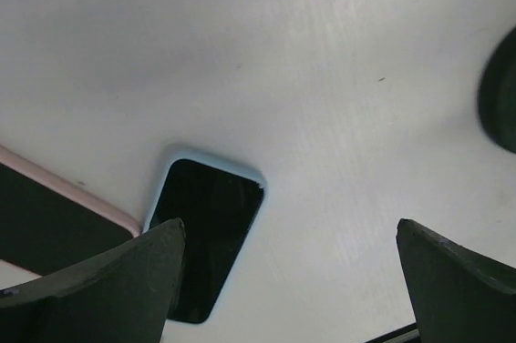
What advance is still needed to bring the fingertips level with the pink-edged phone at (55, 220)?
Answer:
2.2 inches
fingers to the blue-cased phone at (211, 225) how far
Answer:
5.4 inches
hmm, the pink-edged phone at (55, 220)... left of my hand or right?
Answer:
left
